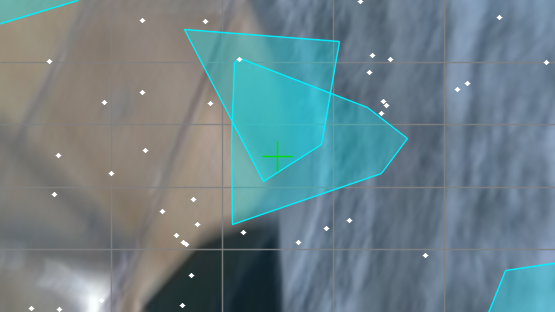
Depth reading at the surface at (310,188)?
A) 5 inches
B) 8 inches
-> A
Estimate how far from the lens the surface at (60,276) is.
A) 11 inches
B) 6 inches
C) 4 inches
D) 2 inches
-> B
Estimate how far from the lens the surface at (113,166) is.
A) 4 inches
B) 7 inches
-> B
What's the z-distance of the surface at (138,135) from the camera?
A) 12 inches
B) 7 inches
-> B
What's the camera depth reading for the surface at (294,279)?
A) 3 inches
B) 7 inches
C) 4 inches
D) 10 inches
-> C
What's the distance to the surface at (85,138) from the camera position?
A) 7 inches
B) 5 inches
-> A
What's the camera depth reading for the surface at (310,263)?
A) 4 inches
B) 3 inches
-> A
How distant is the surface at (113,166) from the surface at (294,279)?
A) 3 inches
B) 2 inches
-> A
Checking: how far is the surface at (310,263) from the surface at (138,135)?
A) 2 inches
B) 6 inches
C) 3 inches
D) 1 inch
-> C
